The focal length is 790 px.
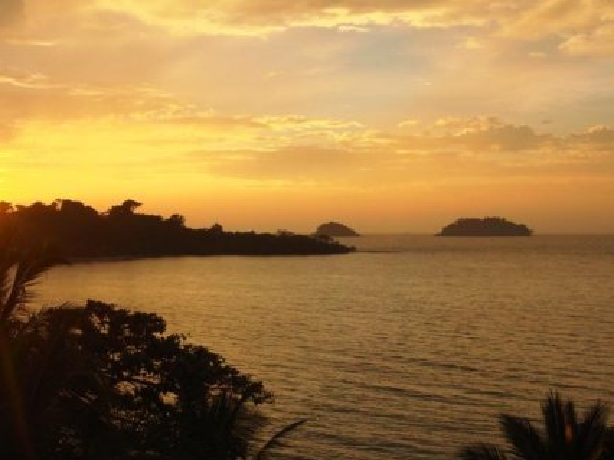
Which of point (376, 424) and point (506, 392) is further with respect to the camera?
point (506, 392)

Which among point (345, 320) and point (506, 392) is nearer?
point (506, 392)

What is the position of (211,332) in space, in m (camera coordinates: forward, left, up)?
(68.84, 8.47, -9.05)

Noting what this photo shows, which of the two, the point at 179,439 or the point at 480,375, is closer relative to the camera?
the point at 179,439

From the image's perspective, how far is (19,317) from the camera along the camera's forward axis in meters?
17.9

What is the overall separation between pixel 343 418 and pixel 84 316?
2257 centimetres

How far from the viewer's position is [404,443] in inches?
1299

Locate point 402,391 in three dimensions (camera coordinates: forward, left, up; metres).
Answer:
(43.63, -5.29, -8.94)

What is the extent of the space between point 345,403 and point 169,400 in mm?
11045

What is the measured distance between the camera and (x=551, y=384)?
45.9 metres

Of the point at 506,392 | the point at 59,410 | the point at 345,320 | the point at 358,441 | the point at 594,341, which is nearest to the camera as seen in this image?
the point at 59,410

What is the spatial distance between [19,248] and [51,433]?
6099 millimetres

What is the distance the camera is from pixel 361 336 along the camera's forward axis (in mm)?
66979

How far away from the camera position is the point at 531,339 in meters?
64.8

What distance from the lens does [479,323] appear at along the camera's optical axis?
75694mm

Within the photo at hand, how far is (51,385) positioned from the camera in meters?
11.0

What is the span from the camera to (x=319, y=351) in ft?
192

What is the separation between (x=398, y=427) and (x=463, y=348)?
991 inches

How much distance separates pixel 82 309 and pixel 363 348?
45824mm

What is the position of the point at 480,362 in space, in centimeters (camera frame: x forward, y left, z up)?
(5290, -1155, -885)

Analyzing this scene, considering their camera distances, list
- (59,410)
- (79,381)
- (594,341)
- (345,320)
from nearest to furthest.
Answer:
1. (59,410)
2. (79,381)
3. (594,341)
4. (345,320)

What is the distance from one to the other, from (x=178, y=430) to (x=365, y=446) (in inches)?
658

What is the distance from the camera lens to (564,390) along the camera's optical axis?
44.4m
